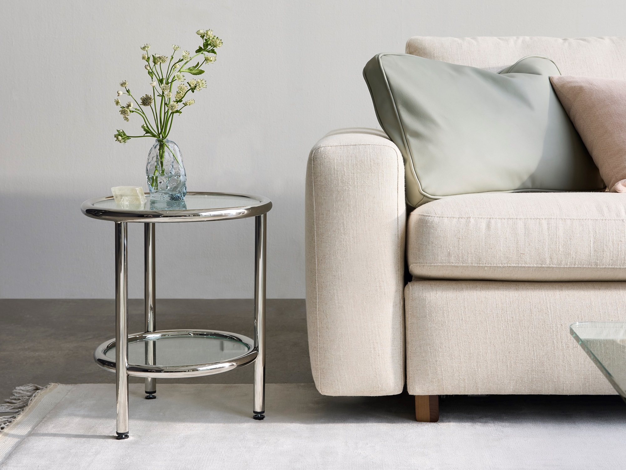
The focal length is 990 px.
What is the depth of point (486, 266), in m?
2.106
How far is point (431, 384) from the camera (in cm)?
215.7
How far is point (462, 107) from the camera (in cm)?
237.3
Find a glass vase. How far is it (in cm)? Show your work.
Pixel: (166, 171)
Edges: (161, 139), (169, 200)
Size in the image = √((169 - 161)² + (200 - 139)²) = 62 px
True size ≈ 13.9 cm
Distance from the camera = focal length · true size / size in the image = 990 · 13.9 / 62 = 222.0 cm
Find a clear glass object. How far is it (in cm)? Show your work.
Pixel: (182, 351)
Edges: (104, 353), (248, 348)
Size in the image = √((248 - 104)² + (353 - 348)²) = 144 px
True size ≈ 33.9 cm
Distance from the camera = focal length · true size / size in the image = 990 · 33.9 / 144 = 233.1 cm
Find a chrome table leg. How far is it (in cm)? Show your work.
Pixel: (120, 329)
Edges: (120, 221), (120, 438)
Size in the image = 438 - 221 = 217 px
True size ≈ 45.8 cm
Distance from the camera = focal length · true size / size in the image = 990 · 45.8 / 217 = 208.9 cm
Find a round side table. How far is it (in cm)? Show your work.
Pixel: (178, 342)
Edges: (125, 436), (187, 192)
Size in the image = √((187 - 125)² + (436 - 192)²) = 252 px
True size ≈ 56.3 cm
Distance from the camera = focal length · true size / size in the image = 990 · 56.3 / 252 = 221.2 cm
